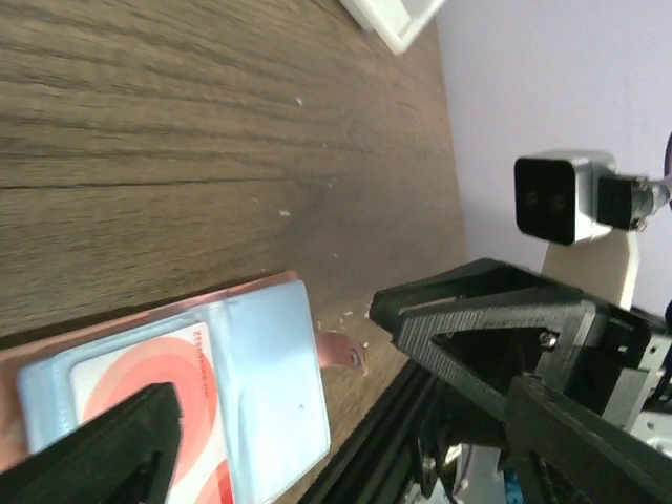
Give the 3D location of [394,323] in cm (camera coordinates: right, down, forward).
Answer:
(2.6, 3.3, 19.7)

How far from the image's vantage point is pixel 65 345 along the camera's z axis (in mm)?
122

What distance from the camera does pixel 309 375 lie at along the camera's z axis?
0.218 metres

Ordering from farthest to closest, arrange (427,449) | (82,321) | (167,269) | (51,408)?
1. (427,449)
2. (167,269)
3. (82,321)
4. (51,408)

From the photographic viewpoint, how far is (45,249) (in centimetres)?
12.6

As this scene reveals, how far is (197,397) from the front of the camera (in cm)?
15.8

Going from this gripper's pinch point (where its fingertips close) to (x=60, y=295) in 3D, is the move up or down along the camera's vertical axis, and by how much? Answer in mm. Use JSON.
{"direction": "up", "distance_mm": 22}

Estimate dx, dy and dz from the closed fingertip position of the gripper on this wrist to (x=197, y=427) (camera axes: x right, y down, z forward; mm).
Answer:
(-55, 32, 62)

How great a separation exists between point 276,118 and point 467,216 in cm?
52.6

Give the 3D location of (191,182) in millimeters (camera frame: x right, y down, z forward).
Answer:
(-65, -32, 179)

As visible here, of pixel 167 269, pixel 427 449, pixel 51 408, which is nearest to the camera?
pixel 51 408

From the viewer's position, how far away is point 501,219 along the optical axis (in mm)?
677

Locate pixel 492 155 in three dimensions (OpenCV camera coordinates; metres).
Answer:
(0.248, -0.162, 0.665)

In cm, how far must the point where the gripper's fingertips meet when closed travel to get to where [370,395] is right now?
23.3

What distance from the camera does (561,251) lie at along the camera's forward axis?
21.7 cm

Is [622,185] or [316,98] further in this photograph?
[316,98]

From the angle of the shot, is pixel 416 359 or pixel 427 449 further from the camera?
pixel 427 449

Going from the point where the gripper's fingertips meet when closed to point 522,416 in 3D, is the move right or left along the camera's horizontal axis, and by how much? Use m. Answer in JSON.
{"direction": "right", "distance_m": 0.038}

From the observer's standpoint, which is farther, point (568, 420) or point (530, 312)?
point (530, 312)

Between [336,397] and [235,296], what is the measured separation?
123 mm

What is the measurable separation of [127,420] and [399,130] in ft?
1.318

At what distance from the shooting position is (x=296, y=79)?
0.859 feet

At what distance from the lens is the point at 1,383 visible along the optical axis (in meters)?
0.112

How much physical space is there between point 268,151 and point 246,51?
53 mm

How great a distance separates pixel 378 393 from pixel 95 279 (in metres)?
0.245

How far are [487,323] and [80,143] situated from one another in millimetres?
167

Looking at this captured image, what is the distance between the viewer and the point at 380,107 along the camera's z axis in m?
0.385
